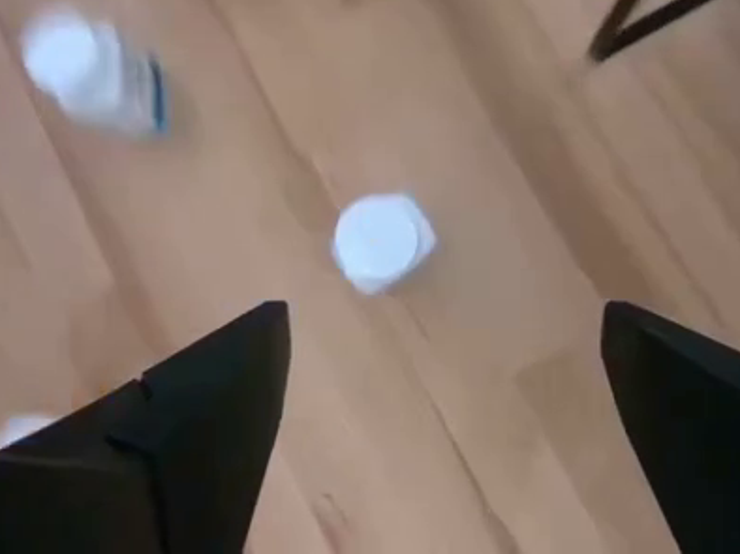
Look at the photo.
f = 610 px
- Can u tell how long the white bottle at pixel column 102, row 76 is
- Approx. 8.6 centimeters.
- Tell me how wide the white bottle at pixel column 102, row 76 is.
- Approx. 5.1 centimeters.
